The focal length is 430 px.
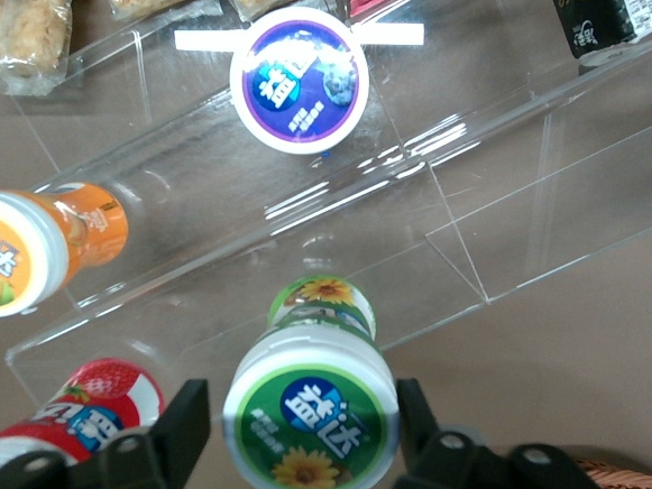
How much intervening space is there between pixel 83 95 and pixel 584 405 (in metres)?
0.495

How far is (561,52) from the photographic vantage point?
0.318 metres

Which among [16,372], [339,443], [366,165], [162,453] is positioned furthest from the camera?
[366,165]

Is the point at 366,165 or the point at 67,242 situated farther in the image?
the point at 366,165

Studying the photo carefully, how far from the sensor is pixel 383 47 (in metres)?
0.321

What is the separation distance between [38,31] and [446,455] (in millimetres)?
345

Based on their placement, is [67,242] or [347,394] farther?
[67,242]

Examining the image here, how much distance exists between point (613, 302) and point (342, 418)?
1.090ft

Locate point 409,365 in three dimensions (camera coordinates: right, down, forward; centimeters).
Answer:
(7.3, 10.6, 37.7)

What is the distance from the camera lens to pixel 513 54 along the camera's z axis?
31.9cm

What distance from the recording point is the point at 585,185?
33.9cm

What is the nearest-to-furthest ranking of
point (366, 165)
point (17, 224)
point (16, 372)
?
point (17, 224)
point (16, 372)
point (366, 165)

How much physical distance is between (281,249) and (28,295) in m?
0.116

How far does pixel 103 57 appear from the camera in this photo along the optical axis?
328mm

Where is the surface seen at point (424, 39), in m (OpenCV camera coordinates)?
(0.074, -0.153, 0.319)

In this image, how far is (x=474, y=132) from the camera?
333mm

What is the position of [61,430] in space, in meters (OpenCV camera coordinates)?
(-0.100, 0.070, 0.163)

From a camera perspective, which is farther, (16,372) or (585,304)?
(585,304)

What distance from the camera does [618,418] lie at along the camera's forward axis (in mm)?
382

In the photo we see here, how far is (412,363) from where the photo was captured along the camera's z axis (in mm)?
377

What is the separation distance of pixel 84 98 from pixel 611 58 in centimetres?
35.1

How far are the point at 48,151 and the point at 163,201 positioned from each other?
0.323 feet

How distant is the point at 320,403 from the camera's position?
0.128m
